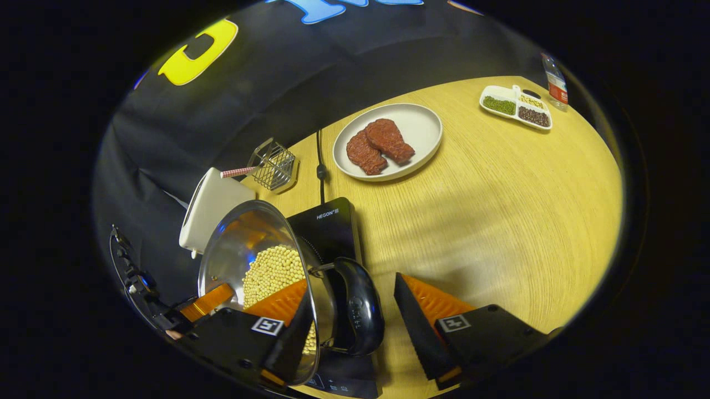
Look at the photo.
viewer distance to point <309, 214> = 0.22 metres
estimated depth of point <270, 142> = 0.35 metres
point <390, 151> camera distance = 0.26 metres
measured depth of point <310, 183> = 0.34 metres
